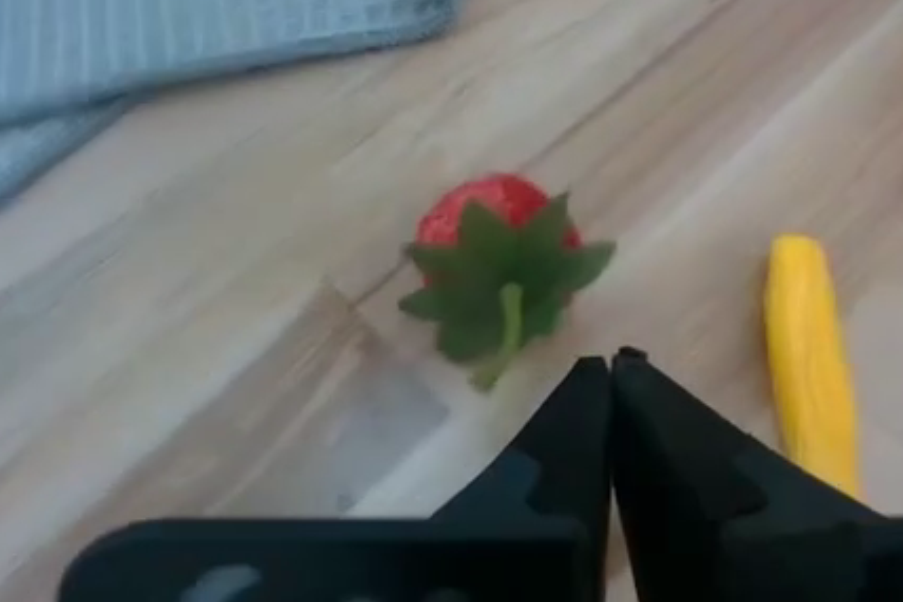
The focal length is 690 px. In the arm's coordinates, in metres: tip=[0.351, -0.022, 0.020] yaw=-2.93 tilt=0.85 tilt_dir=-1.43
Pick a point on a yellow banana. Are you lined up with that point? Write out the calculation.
Yellow banana: pixel (809, 353)
Spot straight below the gripper: (581, 431)
Error right in the picture ≈ 0.044 m
Error up in the picture ≈ 0.012 m
Picture right, in the arm's axes = (cos(yaw), sin(yaw)) = (cos(-2.93), sin(-2.93)) = (-0.978, -0.210)
Picture up, in the arm's axes = (-sin(yaw), cos(yaw)) = (0.210, -0.978)
Move = error right × picture right + error up × picture up = 0.044 × (-0.978, -0.210) + 0.012 × (0.210, -0.978) = (-0.041, -0.021) m
Target = tip + move = (0.351, -0.022) + (-0.041, -0.021) = (0.310, -0.043) m
Length of the move = √((-0.041)² + (-0.021)²) = 0.046 m
Lined up (within 0.02 m)? 0.046 ≥ 0.02, so no
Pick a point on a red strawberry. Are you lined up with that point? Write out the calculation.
Red strawberry: pixel (503, 258)
Spot straight below the gripper: (581, 431)
Error right in the picture ≈ -0.017 m
Error up in the picture ≈ 0.022 m
Picture right, in the arm's axes = (cos(yaw), sin(yaw)) = (cos(-2.93), sin(-2.93)) = (-0.978, -0.210)
Picture up, in the arm's axes = (-sin(yaw), cos(yaw)) = (0.210, -0.978)
Move = error right × picture right + error up × picture up = -0.017 × (-0.978, -0.210) + 0.022 × (0.210, -0.978) = (0.021, -0.018) m
Target = tip + move = (0.351, -0.022) + (0.021, -0.018) = (0.372, -0.040) m
Length of the move = √(0.021² + (-0.018)²) = 0.028 m
Lined up (within 0.02 m)? 0.028 ≥ 0.02, so no
